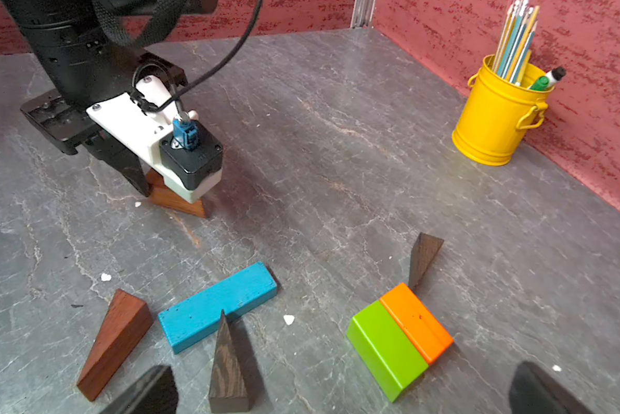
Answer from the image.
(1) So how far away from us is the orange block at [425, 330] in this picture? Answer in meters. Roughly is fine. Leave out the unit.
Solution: 0.28
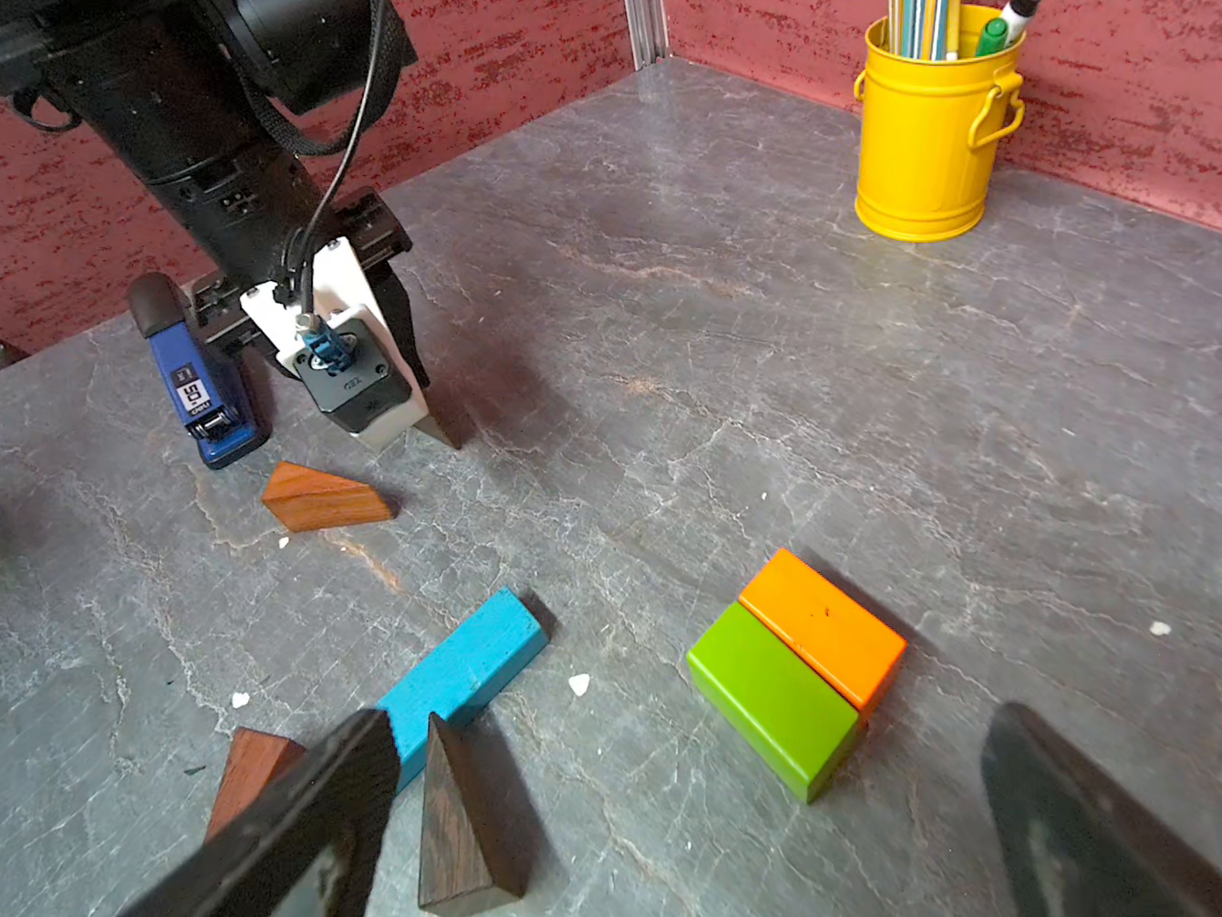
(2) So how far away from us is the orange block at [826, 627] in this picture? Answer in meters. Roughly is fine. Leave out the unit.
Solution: 0.24
